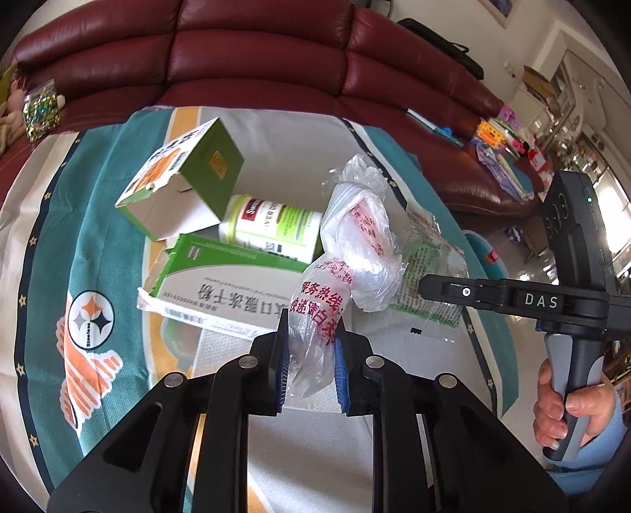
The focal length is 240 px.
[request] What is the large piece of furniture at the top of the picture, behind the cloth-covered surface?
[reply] It is a dark red sofa.
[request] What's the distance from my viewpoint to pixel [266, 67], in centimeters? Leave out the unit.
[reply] 68.2
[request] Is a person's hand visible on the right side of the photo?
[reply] Yes, a hand is holding a grey and black handle on the right.
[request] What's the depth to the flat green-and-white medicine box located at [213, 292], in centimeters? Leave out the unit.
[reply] 15.8
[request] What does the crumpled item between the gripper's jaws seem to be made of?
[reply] It seems to be made of thin, translucent plastic.
